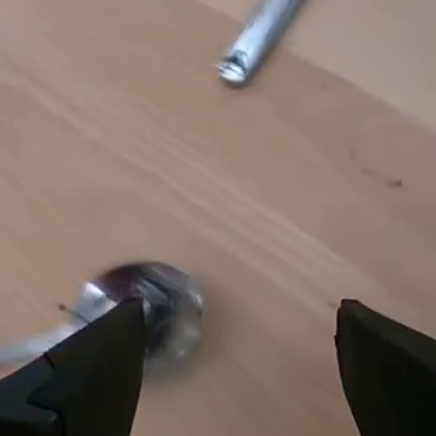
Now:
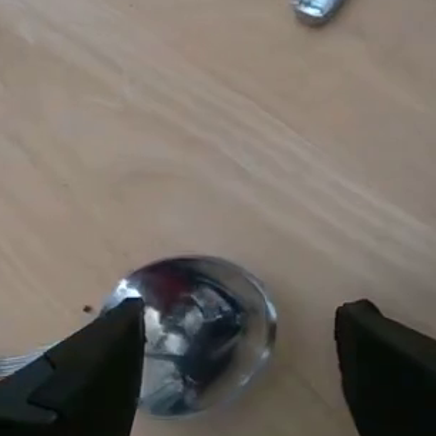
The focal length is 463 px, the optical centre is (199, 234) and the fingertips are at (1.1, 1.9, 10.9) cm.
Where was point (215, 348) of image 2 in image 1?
[160, 329]
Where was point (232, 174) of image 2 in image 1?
[173, 199]
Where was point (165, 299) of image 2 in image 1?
[123, 294]
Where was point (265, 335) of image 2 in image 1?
[194, 318]
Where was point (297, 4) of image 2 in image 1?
[223, 69]
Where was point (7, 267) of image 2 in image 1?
out of view
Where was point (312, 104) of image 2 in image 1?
[233, 146]
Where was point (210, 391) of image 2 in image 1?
[156, 361]
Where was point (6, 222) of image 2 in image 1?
out of view
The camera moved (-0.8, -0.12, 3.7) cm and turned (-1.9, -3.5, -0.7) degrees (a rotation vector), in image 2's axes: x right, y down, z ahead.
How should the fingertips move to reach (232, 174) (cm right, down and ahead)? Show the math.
Same point in image 1: (173, 199)
Lens distortion: small
Without the rotation = (173, 199) rotated by (1.9, 3.5, 0.7) degrees = (202, 183)
Disparity in x = 202 - 232 = -30 px
Pixels from centre = 202 - 199 = 3 px
Depth = (focal length · move right - pixels from centre · move ahead) / disparity = (463 · (-0.8) - 3 · 3.7) / (-30) = (-370.4 - 11.1) / (-30) = -381.5 / (-30) = 12.7 cm
Right of the camera = (x - centre x) · depth / focal length = (232 - 199) · 12.7 / 463 = 0.9 cm
Down from the camera = (y - centre y) · depth / focal length = (174 - 234) · 12.7 / 463 = -1.6 cm
From the fingertips = (right, down, depth) - fingertips = (0.9, -1.6, 12.7) - (1.1, 1.9, 10.9) = (-0.2, -3.5, 1.8) cm
Would the fingertips close on that exact spot? no
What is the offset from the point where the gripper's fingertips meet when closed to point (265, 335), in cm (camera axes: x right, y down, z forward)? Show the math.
Same point in image 1: (194, 318)
Lens distortion: small
Without the rotation = (194, 318) rotated by (1.9, 3.5, 0.7) degrees = (221, 302)
Disparity in x = 221 - 265 = -44 px
Pixels from centre = 221 - 199 = 22 px
Depth = (focal length · move right - pixels from centre · move ahead) / disparity = (463 · (-0.8) - 22 · 3.7) / (-44) = (-370.4 - 81.4) / (-44) = -451.8 / (-44) = 10.3 cm
Right of the camera = (x - centre x) · depth / focal length = (265 - 199) · 10.3 / 463 = 1.5 cm
Down from the camera = (y - centre y) · depth / focal length = (335 - 234) · 10.3 / 463 = 2.2 cm
From the fingertips = (right, down, depth) - fingertips = (1.5, 2.2, 10.3) - (1.1, 1.9, 10.9) = (0.4, 0.3, -0.6) cm
Would the fingertips close on that exact spot? yes
